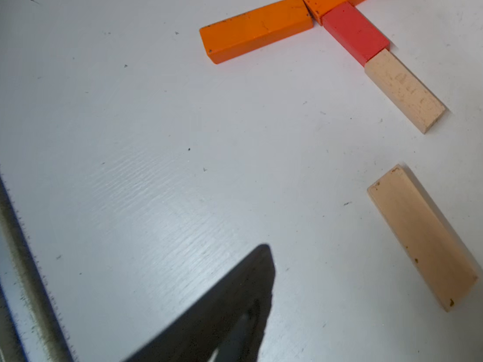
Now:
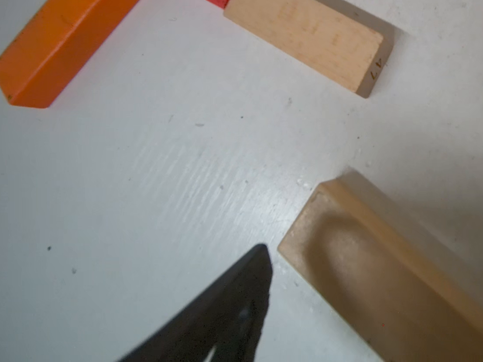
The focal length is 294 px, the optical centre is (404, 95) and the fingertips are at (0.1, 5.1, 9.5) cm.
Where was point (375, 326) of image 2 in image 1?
[410, 241]
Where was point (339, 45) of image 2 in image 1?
[423, 103]
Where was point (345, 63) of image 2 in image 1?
[424, 113]
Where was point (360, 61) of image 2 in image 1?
[431, 115]
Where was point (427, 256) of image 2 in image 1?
[437, 220]
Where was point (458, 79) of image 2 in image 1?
[470, 142]
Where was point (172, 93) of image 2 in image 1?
[310, 89]
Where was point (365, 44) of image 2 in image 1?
[436, 108]
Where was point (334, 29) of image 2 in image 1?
[422, 95]
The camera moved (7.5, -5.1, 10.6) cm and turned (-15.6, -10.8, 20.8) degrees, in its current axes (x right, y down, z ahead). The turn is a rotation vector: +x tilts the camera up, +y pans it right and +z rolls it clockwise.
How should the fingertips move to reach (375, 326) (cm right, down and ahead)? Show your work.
Match in image 1: (410, 241)
Lens distortion: small
Without the rotation = (410, 241) rotated by (15.6, 10.8, -20.8) degrees = (498, 135)
Parallax in y = 135 - 326 = -191 px
Pixels from centre = 135 - 95 = 40 px
Depth = (focal length * move down - pixels from centre * move ahead) / parallax = (294 * (-5.1) - 40 * 10.6) / (-191) = (-1499.4 - 424) / (-191) = -1923.4 / (-191) = 10.1 cm
Right of the camera: about -1.0 cm
Down from the camera: about 7.4 cm
Offset = (right, down, depth) - fingertips = (-1.0, 7.4, 10.1) - (0.1, 5.1, 9.5) = (-1.1, 2.3, 0.6) cm
Between the fingers? no
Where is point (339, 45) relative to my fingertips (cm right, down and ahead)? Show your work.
Match in image 1: (423, 103)
Lens distortion: small
Without the rotation = (423, 103) rotated by (15.6, 10.8, -20.8) degrees = (467, 4)
Parallax in x = 467 - 339 = 128 px
Pixels from centre = 467 - 404 = 63 px
Depth = (focal length * move right - pixels from centre * move ahead) / parallax = (294 * 7.5 - 63 * 10.6) / 128 = (2205 - 667.8) / 128 = 1537.2 / 128 = 12.0 cm
Right of the camera: about -2.6 cm
Down from the camera: about -1.9 cm
Offset = (right, down, depth) - fingertips = (-2.6, -1.9, 12.0) - (0.1, 5.1, 9.5) = (-2.7, -7.0, 2.5) cm
Between the fingers? no
